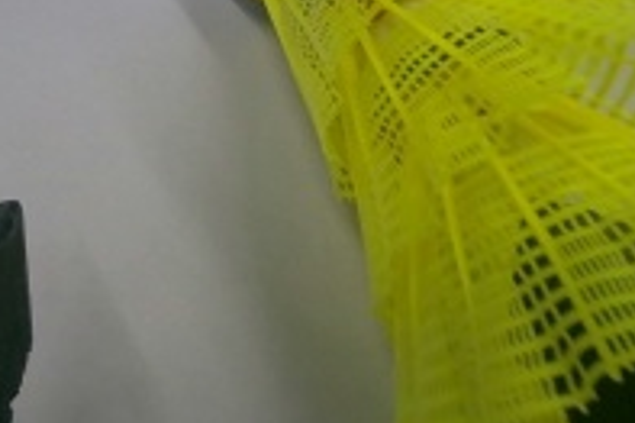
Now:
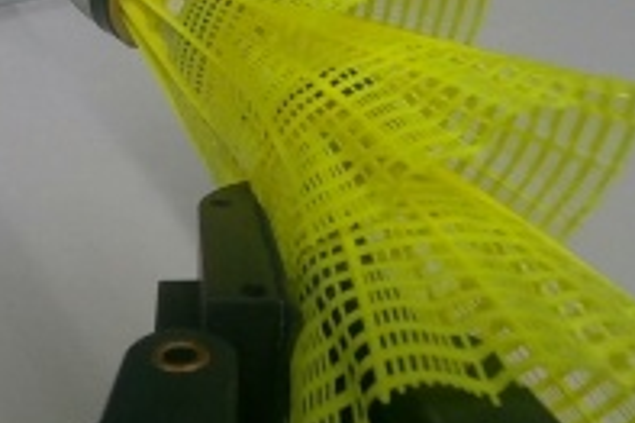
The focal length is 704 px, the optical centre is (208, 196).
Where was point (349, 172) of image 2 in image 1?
moved
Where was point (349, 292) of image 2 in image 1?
moved
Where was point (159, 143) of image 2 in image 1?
out of view
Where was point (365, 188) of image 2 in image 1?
moved
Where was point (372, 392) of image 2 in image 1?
on the gripper
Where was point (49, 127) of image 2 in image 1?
out of view
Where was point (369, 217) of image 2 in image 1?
moved
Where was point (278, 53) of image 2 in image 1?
moved
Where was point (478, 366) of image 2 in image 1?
on the gripper
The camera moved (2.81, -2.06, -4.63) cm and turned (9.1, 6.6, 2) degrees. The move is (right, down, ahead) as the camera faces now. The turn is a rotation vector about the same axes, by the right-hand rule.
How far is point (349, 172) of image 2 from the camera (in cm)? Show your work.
In image 1: it moved, so can't triangulate
Depth by eye ≈ 8.4 cm
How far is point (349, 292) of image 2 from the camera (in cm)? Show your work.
In image 1: it moved, so can't triangulate
Depth by eye ≈ 7.4 cm
